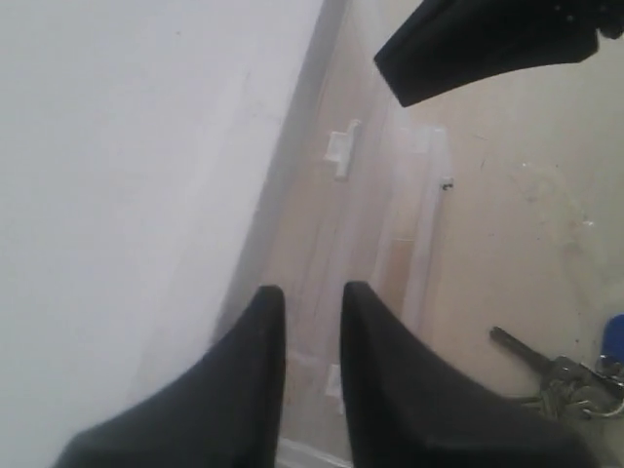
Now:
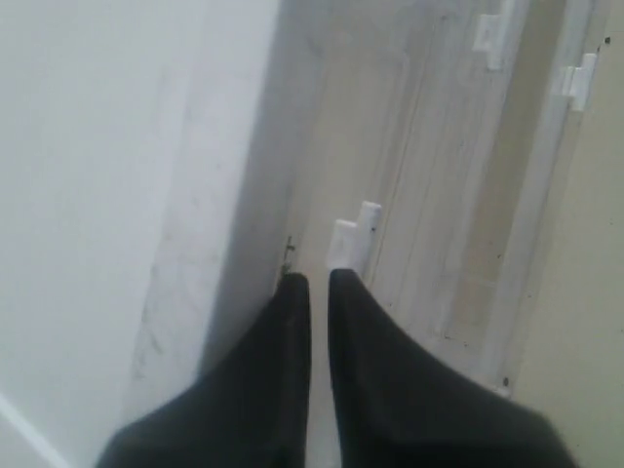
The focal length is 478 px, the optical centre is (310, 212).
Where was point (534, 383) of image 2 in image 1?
out of view
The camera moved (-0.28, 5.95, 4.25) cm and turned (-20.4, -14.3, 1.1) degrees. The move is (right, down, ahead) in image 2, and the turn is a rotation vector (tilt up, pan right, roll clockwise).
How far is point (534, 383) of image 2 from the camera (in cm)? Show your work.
Match in image 1: out of view, so can't triangulate
Depth by eye ~ 26.8 cm
